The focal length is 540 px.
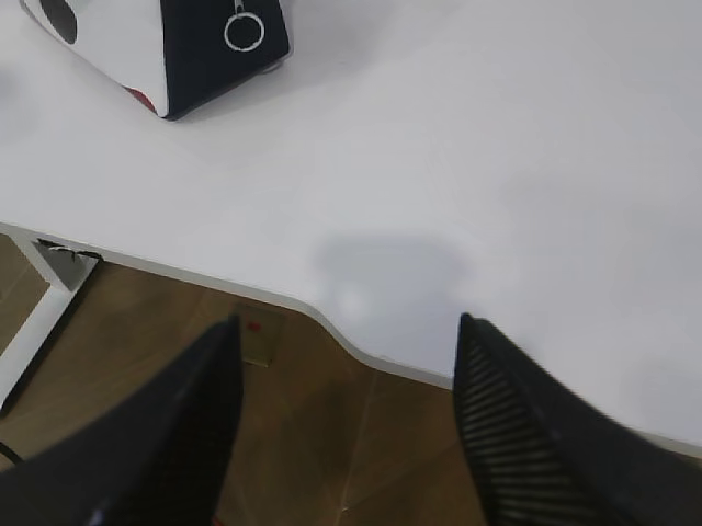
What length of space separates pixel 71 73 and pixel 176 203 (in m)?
0.176

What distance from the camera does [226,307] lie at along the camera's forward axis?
1253 mm

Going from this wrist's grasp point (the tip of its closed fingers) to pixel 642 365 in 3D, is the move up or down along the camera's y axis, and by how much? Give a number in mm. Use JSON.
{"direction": "down", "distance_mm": 51}

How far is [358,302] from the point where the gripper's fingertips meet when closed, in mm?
234

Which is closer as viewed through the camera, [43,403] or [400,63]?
[400,63]

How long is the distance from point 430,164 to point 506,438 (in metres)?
0.351

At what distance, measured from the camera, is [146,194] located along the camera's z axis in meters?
0.398

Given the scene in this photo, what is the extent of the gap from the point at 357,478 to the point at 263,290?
2.764 ft

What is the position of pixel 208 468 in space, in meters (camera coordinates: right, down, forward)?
(-0.026, 0.040, 0.096)

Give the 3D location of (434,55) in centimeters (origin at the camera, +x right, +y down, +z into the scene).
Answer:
(7.6, -17.6, 50.7)

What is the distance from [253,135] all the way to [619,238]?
0.289 m

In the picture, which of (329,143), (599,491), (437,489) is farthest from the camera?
(437,489)

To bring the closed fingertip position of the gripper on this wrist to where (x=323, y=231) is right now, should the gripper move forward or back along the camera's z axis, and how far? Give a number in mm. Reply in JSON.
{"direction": "forward", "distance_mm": 265}

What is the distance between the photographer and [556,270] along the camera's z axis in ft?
1.228

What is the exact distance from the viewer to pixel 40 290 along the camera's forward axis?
4.077 ft

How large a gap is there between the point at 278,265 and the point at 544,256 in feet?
0.612

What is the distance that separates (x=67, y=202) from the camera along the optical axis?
390mm

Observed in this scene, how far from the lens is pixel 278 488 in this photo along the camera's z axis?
105.9cm

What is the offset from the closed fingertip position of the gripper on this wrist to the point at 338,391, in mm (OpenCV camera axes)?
(-32, 299, 1051)

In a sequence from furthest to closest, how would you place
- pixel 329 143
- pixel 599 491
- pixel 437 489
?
pixel 437 489
pixel 329 143
pixel 599 491

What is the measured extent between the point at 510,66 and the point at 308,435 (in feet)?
2.851

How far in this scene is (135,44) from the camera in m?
0.401

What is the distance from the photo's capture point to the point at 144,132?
0.434 m

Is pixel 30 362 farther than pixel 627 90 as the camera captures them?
Yes

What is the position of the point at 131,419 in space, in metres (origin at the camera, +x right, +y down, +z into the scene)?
(-0.032, 0.026, 0.079)

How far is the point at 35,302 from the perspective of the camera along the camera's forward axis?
1.226 metres

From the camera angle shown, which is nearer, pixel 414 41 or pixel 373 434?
pixel 414 41
